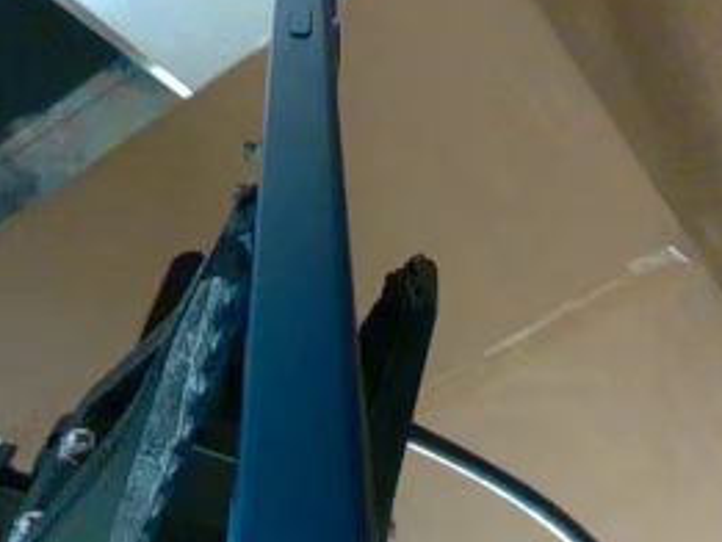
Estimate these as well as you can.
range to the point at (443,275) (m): 0.884
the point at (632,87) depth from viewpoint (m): 0.748
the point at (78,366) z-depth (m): 0.941
